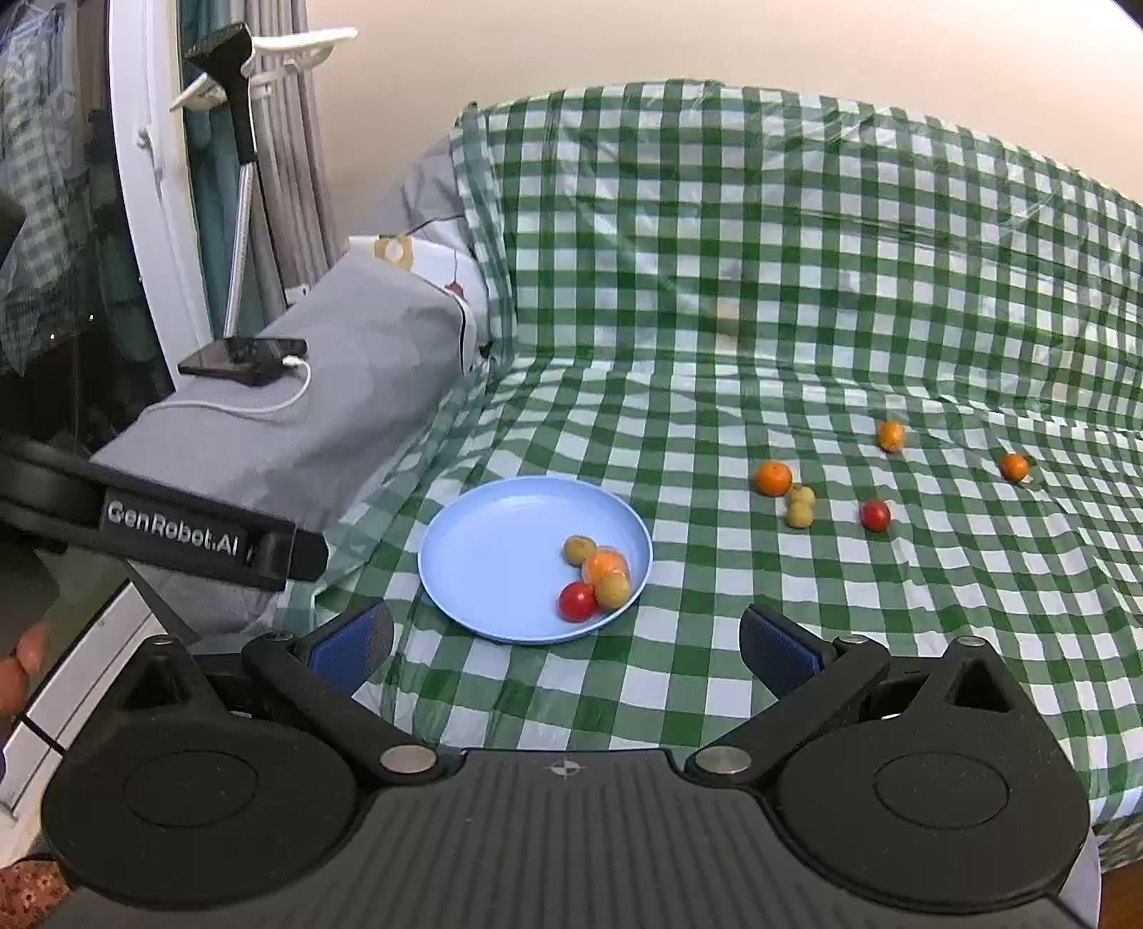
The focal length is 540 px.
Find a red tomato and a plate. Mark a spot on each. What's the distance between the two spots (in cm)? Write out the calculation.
Red tomato: at (577, 598), depth ~ 40.6 cm
Plate: at (493, 569), depth ~ 46.0 cm
Gap in the image plane ~ 7.3 cm
Depth gap = 46.0 - 40.6 = 5.4 cm
Straight-line distance = sqrt(gap in the image plane**2 + depth gap**2) = sqrt(7.3**2 + 5.4**2) = 9.1 cm
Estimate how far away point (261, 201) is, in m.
0.765
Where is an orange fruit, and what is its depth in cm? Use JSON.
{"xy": [771, 479], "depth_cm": 52.6}
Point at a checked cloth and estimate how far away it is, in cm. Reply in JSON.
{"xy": [728, 279], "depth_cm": 71.8}
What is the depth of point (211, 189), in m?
0.754
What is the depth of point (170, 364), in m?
0.964
